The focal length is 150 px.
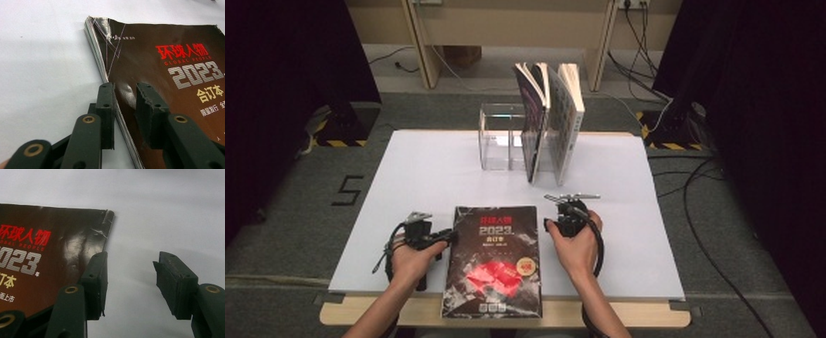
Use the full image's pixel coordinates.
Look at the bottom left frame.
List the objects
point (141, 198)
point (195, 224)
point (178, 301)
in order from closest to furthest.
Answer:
point (178, 301), point (195, 224), point (141, 198)

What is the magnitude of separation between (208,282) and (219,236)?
0.135 feet

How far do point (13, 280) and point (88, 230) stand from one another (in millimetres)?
91

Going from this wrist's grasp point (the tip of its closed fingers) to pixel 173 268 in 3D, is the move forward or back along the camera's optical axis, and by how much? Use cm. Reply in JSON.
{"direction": "back", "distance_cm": 3.5}

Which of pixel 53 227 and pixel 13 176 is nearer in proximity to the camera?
pixel 53 227

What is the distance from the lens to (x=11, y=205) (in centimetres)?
20.2

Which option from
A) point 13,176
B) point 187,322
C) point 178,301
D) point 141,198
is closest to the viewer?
point 178,301

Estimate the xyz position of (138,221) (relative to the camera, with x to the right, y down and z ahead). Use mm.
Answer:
(25, -31, 149)

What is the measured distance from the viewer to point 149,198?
15.5cm

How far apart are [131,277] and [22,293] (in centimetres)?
10.5

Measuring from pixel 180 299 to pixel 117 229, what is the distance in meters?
0.097

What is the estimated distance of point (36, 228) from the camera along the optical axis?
0.578 ft

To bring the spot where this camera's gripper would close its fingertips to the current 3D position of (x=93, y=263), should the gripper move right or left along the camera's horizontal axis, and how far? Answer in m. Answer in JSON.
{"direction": "left", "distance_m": 0.025}

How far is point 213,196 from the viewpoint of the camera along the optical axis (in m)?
0.137

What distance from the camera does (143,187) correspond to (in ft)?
0.533

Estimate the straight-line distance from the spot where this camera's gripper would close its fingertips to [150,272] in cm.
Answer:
2.6

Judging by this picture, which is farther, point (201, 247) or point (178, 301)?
point (201, 247)

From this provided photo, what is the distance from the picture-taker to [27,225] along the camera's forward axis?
7.14 inches

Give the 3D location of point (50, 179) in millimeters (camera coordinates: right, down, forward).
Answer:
(-84, -101, 211)

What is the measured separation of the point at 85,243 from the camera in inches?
6.00

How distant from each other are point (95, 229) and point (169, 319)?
10.4 cm

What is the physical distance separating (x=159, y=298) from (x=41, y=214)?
0.158 m

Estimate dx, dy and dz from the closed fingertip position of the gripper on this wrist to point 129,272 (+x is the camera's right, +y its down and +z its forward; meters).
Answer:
(0.001, 0.010, 0.021)

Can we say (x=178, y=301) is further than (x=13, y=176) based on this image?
No

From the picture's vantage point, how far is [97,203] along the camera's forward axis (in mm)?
172

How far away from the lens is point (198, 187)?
0.144 m

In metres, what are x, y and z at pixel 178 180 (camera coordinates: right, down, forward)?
(0.068, -0.076, 0.154)
